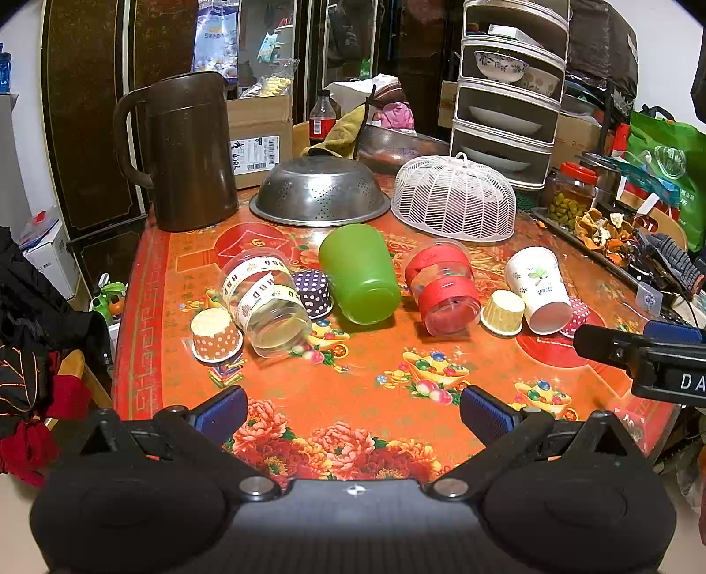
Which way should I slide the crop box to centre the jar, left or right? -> Right.
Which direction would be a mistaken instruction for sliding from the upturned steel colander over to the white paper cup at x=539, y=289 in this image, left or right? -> Left.
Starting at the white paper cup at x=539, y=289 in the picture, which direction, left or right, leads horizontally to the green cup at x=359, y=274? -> Left.
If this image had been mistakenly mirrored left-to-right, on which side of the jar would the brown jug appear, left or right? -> Right.
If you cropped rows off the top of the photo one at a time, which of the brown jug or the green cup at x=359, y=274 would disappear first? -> The brown jug.
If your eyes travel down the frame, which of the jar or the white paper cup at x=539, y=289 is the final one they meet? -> The white paper cup.
